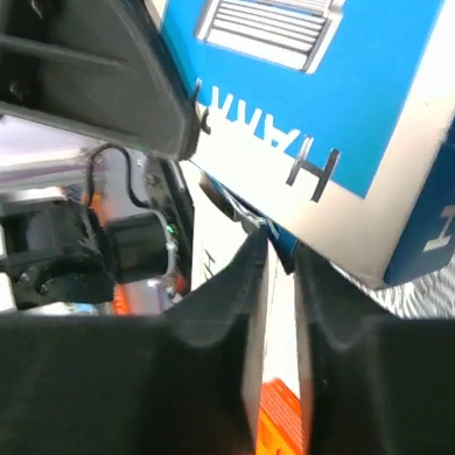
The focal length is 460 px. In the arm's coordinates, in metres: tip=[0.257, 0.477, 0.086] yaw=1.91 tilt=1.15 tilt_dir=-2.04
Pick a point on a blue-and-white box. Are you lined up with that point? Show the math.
Blue-and-white box: at (359, 37)
Spot straight below the gripper: (415, 215)
Gap right in the image ≈ 0.048 m (measured parallel to the ground, though from here the point appears left of the landing spot)
Gap up in the image ≈ 0.056 m
Image right, in the arm's axes = (cos(yaw), sin(yaw)) = (cos(1.91), sin(1.91)) = (-0.333, 0.943)
Image up, in the arm's axes = (-sin(yaw), cos(yaw)) = (-0.943, -0.333)
Move = gap right × image right + gap up × image up = 0.048 × (-0.333, 0.943) + 0.056 × (-0.943, -0.333) = (-0.069, 0.027) m
Target = tip + move = (0.257, 0.477) + (-0.069, 0.027) = (0.188, 0.504) m
Length of the move = √((-0.069)² + 0.027²) = 0.074 m
Lined up (within 0.02 m)? 0.074 ≥ 0.02, so no
